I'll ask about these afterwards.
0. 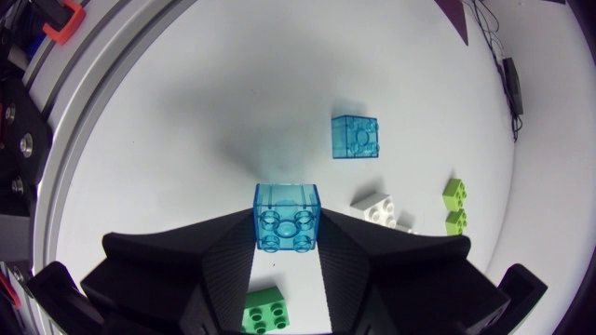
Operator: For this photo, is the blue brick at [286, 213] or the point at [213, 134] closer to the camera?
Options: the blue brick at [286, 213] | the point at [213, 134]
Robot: the blue brick at [286, 213]
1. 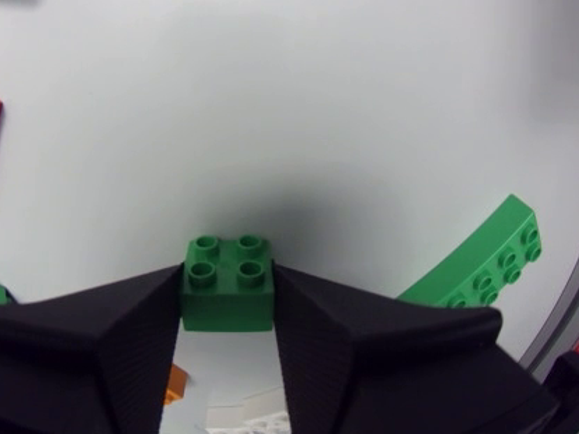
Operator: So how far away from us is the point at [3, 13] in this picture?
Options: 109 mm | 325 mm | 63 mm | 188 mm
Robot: 63 mm
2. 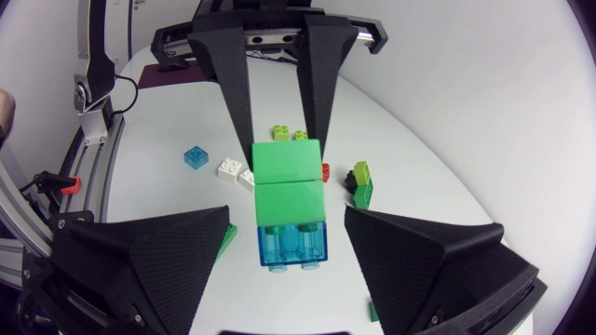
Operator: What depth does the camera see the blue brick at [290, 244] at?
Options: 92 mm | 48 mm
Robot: 92 mm
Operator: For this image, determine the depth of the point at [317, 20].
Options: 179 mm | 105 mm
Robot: 105 mm
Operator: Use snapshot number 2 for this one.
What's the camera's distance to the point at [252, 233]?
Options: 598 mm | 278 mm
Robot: 278 mm
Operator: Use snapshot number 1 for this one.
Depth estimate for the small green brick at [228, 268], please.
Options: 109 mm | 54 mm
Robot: 109 mm
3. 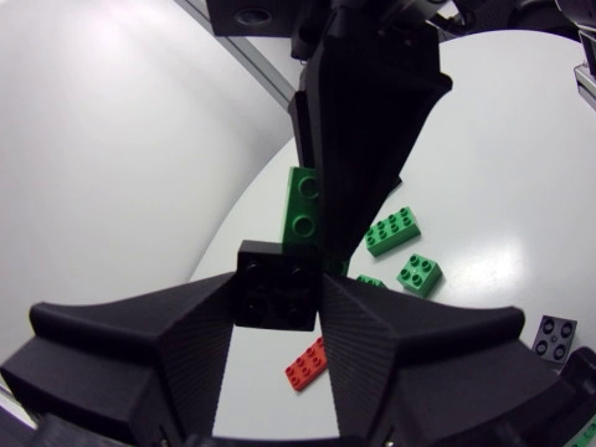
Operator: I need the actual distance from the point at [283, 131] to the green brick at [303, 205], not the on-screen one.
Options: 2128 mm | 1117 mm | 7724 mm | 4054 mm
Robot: 1117 mm
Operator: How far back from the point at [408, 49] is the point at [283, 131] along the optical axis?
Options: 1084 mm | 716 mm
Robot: 1084 mm
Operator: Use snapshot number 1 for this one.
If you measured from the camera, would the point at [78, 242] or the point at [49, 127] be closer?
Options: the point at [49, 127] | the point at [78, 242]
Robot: the point at [49, 127]
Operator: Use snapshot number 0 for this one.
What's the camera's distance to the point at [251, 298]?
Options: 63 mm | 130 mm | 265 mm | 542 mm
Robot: 130 mm
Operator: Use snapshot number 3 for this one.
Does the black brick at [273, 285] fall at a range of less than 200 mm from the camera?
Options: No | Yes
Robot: Yes
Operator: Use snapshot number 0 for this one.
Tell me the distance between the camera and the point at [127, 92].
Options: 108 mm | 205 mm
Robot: 108 mm
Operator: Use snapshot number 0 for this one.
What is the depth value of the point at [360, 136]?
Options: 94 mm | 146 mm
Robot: 146 mm
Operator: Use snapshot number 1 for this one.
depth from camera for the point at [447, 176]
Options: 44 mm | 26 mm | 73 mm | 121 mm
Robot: 121 mm
